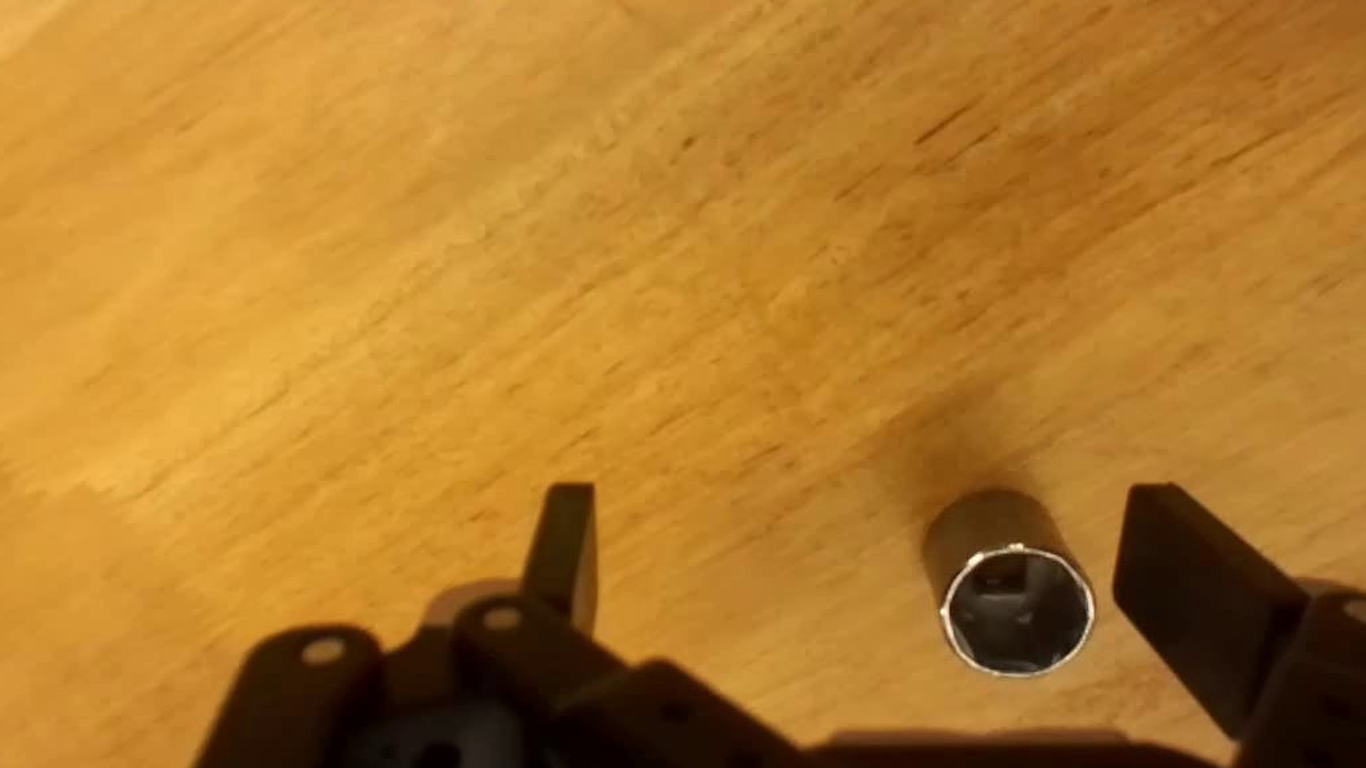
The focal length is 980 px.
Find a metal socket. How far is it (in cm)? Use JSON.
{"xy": [1016, 604], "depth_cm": 18.2}
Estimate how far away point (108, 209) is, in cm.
21.1
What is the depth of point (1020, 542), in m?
0.174
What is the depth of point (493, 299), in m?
0.205
